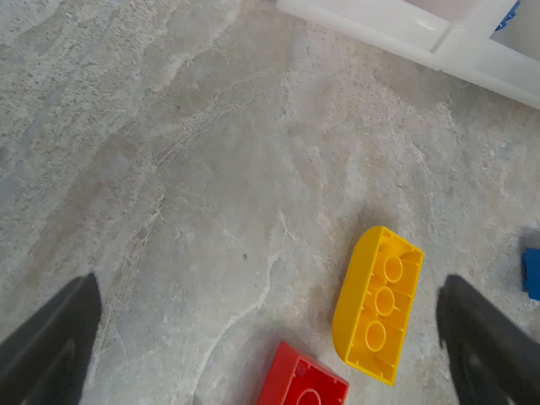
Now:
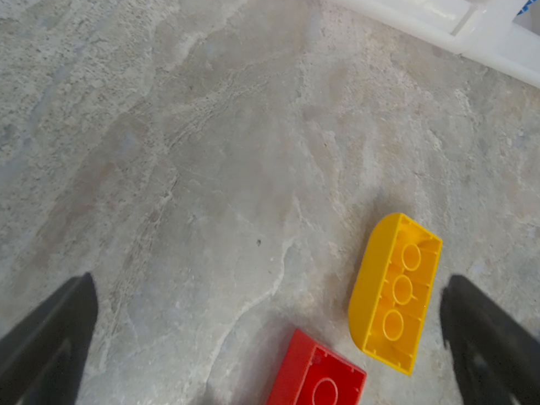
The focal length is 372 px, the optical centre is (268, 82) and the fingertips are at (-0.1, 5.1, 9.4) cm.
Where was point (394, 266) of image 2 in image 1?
[376, 278]
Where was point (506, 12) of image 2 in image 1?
[483, 30]
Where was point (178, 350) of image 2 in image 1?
[165, 364]
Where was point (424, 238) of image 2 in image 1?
[406, 250]
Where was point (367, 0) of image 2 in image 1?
[348, 21]
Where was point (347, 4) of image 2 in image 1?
[328, 24]
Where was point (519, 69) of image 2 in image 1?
[498, 83]
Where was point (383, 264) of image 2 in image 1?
[365, 277]
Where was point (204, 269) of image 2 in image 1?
[191, 284]
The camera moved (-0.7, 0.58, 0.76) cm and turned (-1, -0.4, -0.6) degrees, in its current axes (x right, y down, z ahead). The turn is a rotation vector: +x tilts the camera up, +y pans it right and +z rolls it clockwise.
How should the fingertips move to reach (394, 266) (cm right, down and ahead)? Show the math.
Same point in image 1: (376, 278)
Lens distortion: small
With the camera's turn undone = (376, 278) rotated by (1, 0.4, 0.6) degrees = (376, 271)
Parallax in x = 376 - 394 = -18 px
Pixels from centre = 376 - 268 = 108 px
Depth = (focal length · move right - pixels from centre · move ahead) / parallax = (372 · (-0.7) - 108 · 0.76) / (-18) = (-260.4 - 82.08) / (-18) = -342.48 / (-18) = 19.0 cm
Right of the camera ≈ 6.5 cm
Down from the camera ≈ 8.8 cm
Offset = (right, down, depth) - fingertips = (6.5, 8.8, 19.0) - (-0.1, 5.1, 9.4) = (6.6, 3.7, 9.6) cm
Is that point where the fingertips would close? no
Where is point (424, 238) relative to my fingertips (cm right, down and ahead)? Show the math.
Same point in image 1: (406, 250)
Lens distortion: small
With the camera's turn undone = (406, 250) rotated by (1, 0.4, 0.6) degrees = (406, 244)
Parallax in x = 406 - 424 = -18 px
Pixels from centre = 406 - 268 = 138 px
Depth = (focal length · move right - pixels from centre · move ahead) / parallax = (372 · (-0.7) - 138 · 0.76) / (-18) = (-260.4 - 104.88) / (-18) = -365.28 / (-18) = 20.3 cm
Right of the camera ≈ 8.5 cm
Down from the camera ≈ 7.9 cm
Offset = (right, down, depth) - fingertips = (8.5, 7.9, 20.3) - (-0.1, 5.1, 9.4) = (8.6, 2.8, 10.9) cm
Is that point where the fingertips would close? no
